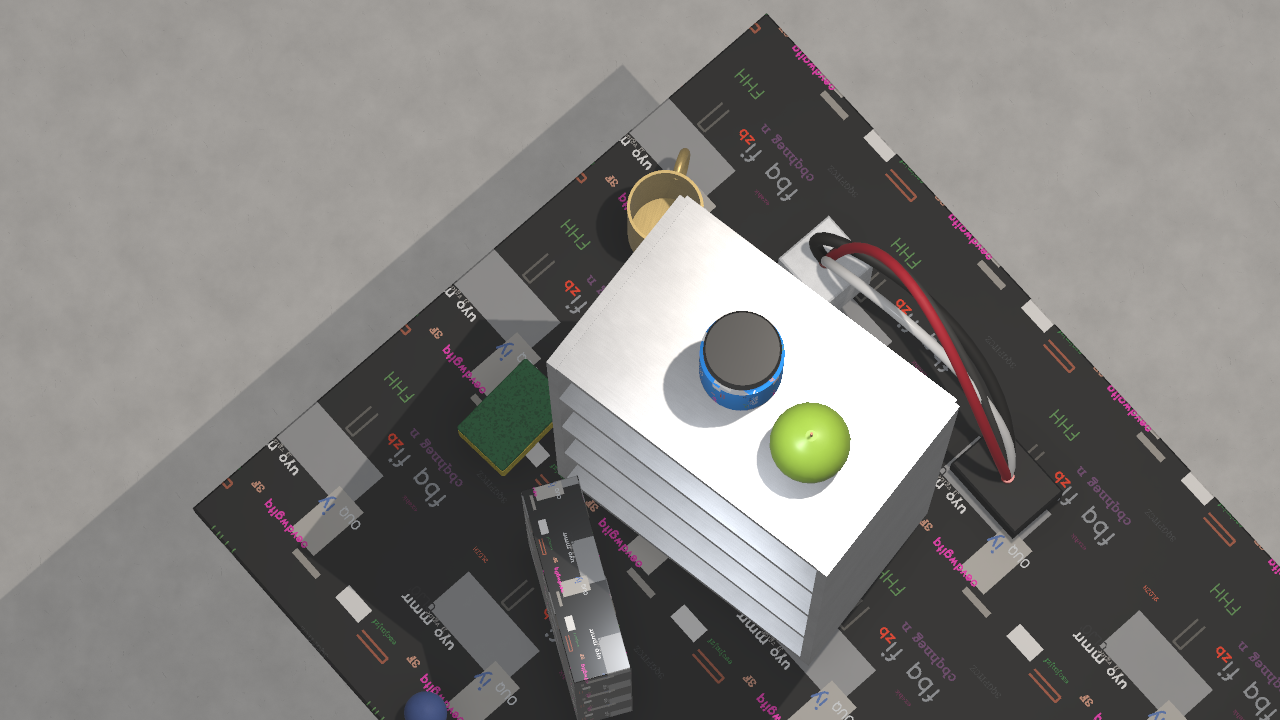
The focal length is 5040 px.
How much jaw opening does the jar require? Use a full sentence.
To grasp the jar, the gripper must open about 0.07 m.
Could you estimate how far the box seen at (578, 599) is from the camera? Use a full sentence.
The box seen at (578, 599) is at a depth of 4.74 m.
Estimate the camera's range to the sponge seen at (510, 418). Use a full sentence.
From the viewpoint of this photo, the sponge seen at (510, 418) is 5.04 m away.
